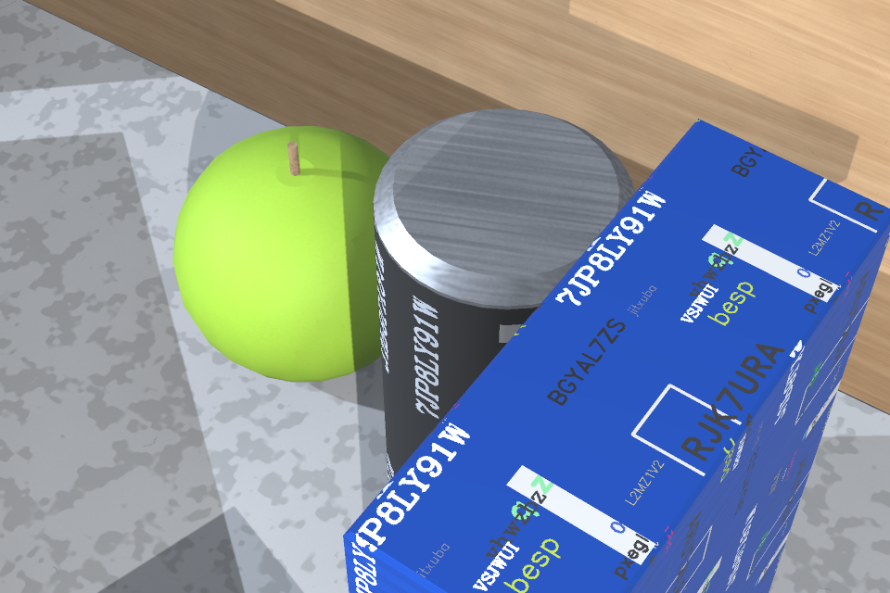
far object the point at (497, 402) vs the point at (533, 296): The point at (533, 296)
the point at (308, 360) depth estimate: 0.413 metres
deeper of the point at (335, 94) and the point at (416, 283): The point at (335, 94)
